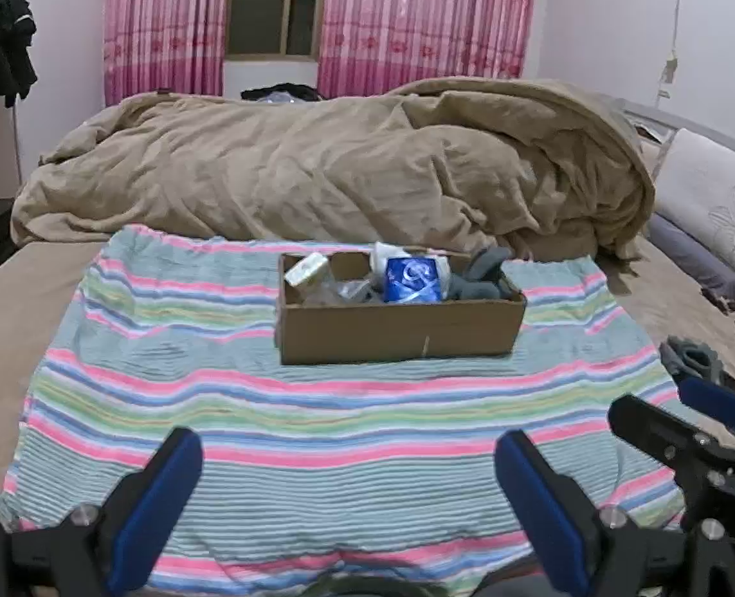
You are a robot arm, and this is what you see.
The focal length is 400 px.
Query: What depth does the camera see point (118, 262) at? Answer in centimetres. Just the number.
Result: 42.8
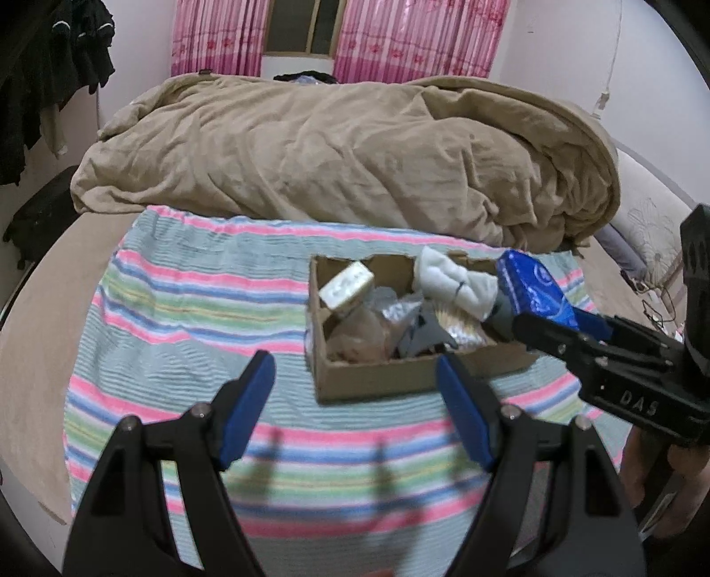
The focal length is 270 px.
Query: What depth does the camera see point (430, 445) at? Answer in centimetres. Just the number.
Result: 19.9
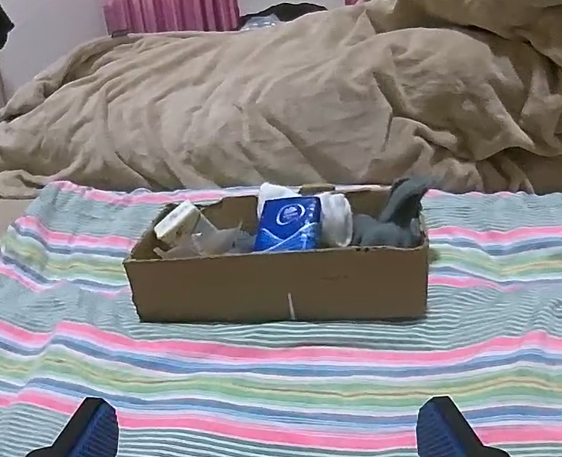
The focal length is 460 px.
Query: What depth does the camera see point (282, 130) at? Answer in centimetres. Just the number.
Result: 60.0
